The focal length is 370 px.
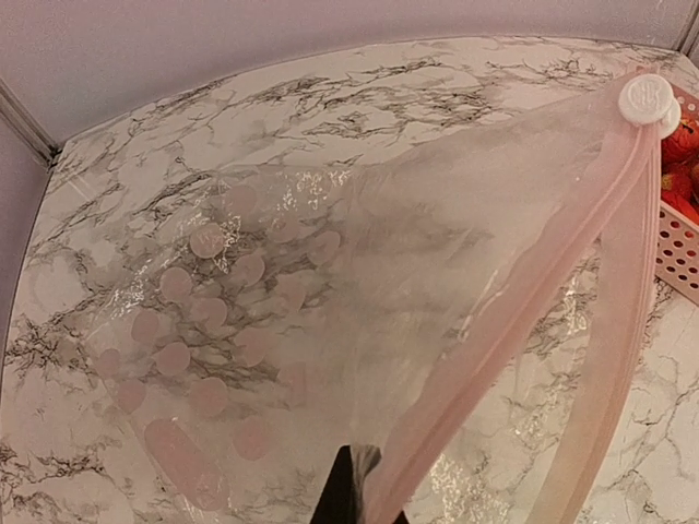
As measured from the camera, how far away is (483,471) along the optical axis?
21.6 cm

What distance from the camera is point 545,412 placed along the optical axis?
0.746ft

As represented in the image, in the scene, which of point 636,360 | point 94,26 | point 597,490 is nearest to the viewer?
point 597,490

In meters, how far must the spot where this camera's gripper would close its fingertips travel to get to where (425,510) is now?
0.17

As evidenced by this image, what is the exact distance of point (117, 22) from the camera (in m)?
0.34

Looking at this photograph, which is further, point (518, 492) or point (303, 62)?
point (303, 62)

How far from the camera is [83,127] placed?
468 mm

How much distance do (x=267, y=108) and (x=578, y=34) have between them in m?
0.50

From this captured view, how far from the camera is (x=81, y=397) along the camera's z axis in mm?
265

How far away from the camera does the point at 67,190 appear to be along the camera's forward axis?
1.283 ft

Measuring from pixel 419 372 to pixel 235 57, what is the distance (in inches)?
18.55

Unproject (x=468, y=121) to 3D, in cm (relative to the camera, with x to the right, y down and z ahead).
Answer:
(11.7, -15.5, 35.4)

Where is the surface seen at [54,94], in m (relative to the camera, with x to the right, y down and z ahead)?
(-0.474, -0.274, 0.398)

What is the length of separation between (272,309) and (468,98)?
1.002 feet

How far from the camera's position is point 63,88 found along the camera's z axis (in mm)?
397

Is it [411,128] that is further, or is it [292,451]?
[411,128]

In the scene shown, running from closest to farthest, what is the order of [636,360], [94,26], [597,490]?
[597,490], [636,360], [94,26]

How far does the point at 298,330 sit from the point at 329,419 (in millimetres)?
71

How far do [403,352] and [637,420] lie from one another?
0.20 metres

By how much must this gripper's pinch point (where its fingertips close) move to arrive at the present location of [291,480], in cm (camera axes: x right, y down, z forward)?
(-4.7, 9.5, 13.3)

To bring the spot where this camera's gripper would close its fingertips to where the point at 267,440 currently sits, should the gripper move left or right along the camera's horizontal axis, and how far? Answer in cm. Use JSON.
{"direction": "left", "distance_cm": 6.5}

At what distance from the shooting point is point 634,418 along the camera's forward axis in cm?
21.2

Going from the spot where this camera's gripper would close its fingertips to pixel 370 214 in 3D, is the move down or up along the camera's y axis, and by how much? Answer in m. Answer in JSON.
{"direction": "up", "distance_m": 0.100}

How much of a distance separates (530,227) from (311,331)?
202 millimetres

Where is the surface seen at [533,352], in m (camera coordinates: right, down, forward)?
(0.131, 0.061, 0.248)

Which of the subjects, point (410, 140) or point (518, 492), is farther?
point (410, 140)

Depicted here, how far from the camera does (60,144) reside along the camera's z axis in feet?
1.57
